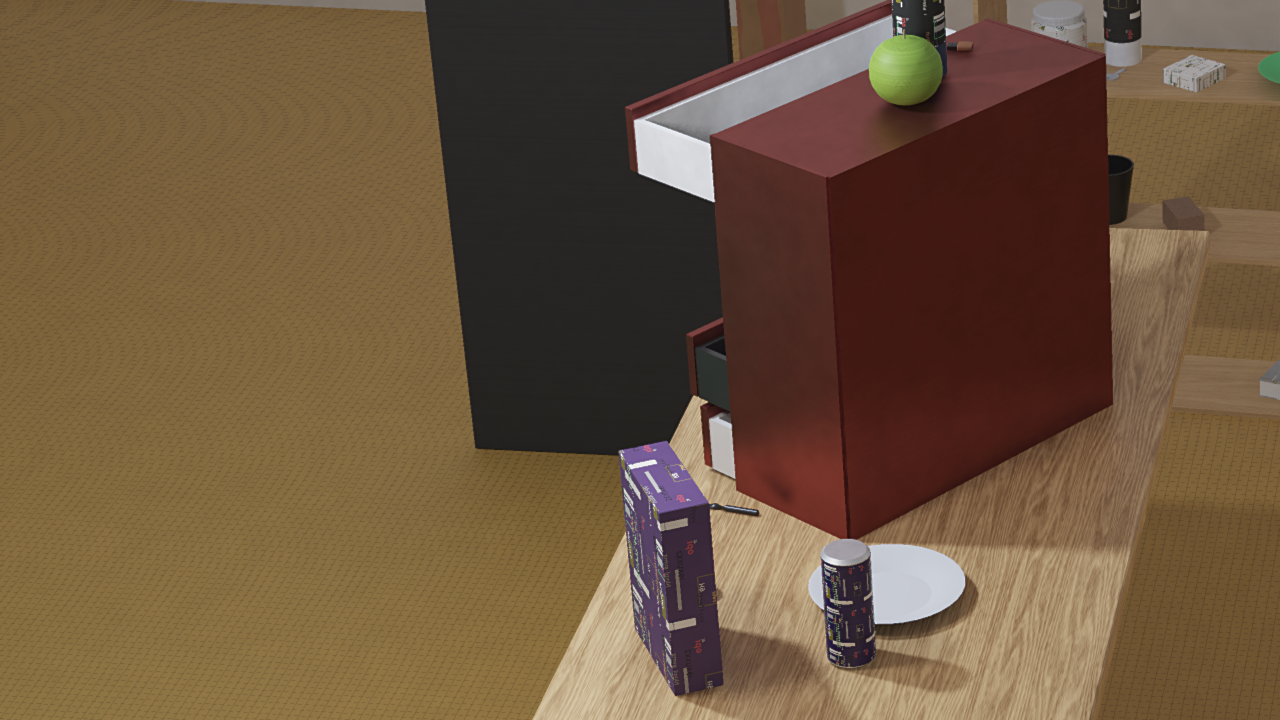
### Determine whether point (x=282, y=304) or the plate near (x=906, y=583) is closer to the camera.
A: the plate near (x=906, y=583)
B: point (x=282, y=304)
A

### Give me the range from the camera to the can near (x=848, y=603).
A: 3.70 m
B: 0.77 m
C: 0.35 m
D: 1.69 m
A

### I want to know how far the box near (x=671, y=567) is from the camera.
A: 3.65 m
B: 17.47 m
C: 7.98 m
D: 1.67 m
A

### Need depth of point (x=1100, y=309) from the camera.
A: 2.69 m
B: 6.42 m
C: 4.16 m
C

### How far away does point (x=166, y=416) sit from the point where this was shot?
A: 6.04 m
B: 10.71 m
A

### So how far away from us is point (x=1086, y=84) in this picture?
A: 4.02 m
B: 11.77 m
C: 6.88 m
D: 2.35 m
A

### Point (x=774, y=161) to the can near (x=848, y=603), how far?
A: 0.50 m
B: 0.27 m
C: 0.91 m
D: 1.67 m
A

